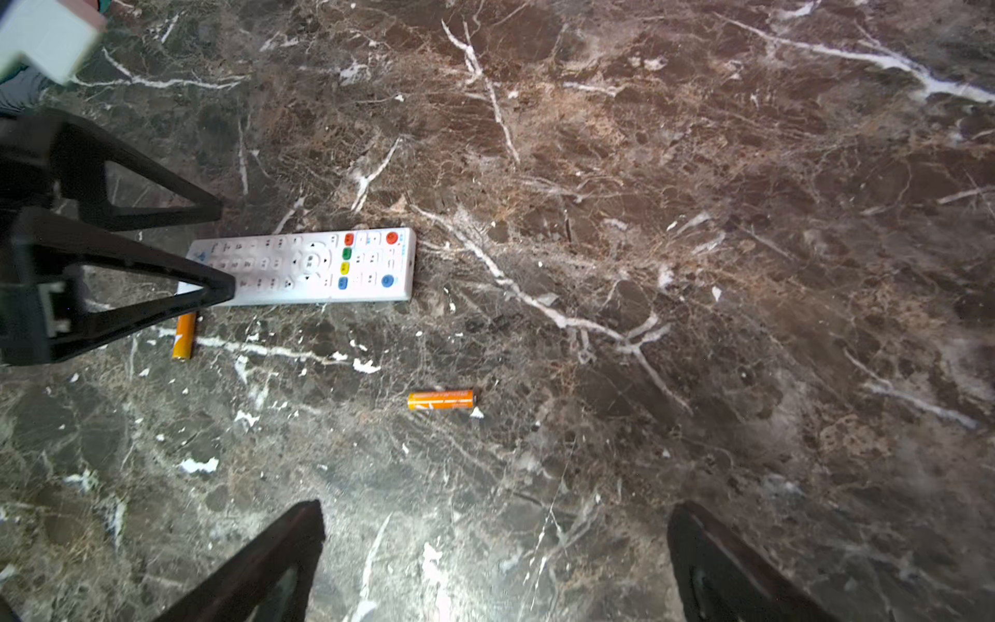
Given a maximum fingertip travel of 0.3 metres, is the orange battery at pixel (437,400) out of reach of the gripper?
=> no
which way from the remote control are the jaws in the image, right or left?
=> right
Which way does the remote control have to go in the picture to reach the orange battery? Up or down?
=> down
